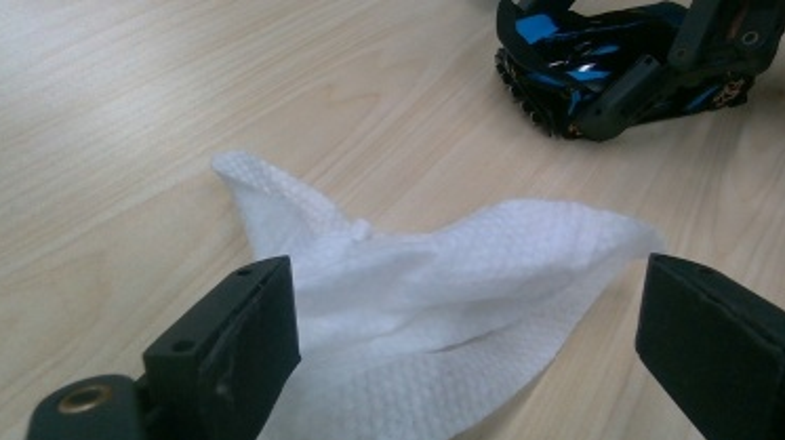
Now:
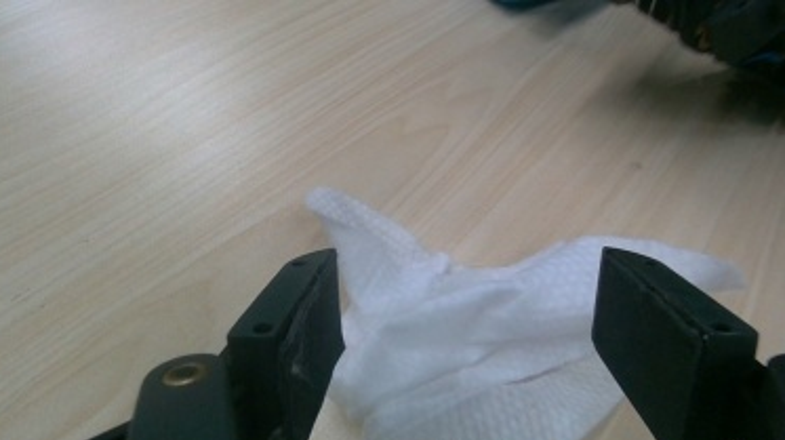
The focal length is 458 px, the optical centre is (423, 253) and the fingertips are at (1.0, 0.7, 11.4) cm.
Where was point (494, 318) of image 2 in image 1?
[408, 283]
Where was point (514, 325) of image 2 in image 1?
[430, 290]
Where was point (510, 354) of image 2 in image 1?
[429, 323]
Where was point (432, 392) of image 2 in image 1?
[338, 361]
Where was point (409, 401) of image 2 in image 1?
[310, 369]
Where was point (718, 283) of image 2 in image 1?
[642, 247]
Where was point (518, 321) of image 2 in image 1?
[434, 285]
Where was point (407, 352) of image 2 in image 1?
[311, 320]
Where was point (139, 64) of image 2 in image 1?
[33, 16]
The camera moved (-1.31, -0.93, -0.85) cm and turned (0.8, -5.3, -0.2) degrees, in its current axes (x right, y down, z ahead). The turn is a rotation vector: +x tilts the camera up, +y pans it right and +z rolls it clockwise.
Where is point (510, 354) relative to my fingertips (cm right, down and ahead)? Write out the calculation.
Same point in image 1: (429, 323)
Lens distortion: small
With the camera's turn undone = (429, 323) rotated by (-0.8, 5.3, 0.2) degrees = (471, 330)
Shift in x = 471 - 510 = -39 px
Pixels from centre = 471 - 423 = 48 px
Depth = (focal length × move right - pixels from centre × move ahead) / shift = (458 × (-1.31) - 48 × (-0.85)) / (-39) = (-599.98 - (-40.8)) / (-39) = -559.18 / (-39) = 14.3 cm
Right of the camera = (x - centre x) × depth / focal length = (510 - 423) × 14.3 / 458 = 2.7 cm
Down from the camera = (y - centre y) × depth / focal length = (354 - 253) × 14.3 / 458 = 3.2 cm
Offset = (right, down, depth) - fingertips = (2.7, 3.2, 14.3) - (1.0, 0.7, 11.4) = (1.7, 2.5, 2.9) cm
Between the fingers? no
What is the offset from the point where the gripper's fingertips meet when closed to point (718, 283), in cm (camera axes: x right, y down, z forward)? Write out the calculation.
Same point in image 1: (642, 247)
Lens distortion: small
With the camera's turn undone = (642, 247) rotated by (-0.8, 5.3, 0.2) degrees = (697, 254)
Shift in y = 254 - 283 = -29 px
Pixels from centre = 254 - 253 = 1 px
Depth = (focal length × move down - pixels from centre × move ahead) / shift = (458 × (-0.93) - 1 × (-0.85)) / (-29) = (-425.94 - (-0.85)) / (-29) = -425.09 / (-29) = 14.7 cm
Right of the camera = (x - centre x) × depth / focal length = (718 - 423) × 14.7 / 458 = 9.5 cm
Down from the camera = (y - centre y) × depth / focal length = (283 - 253) × 14.7 / 458 = 1.0 cm
Offset = (right, down, depth) - fingertips = (9.5, 1.0, 14.7) - (1.0, 0.7, 11.4) = (8.5, 0.3, 3.3) cm
Between the fingers? no
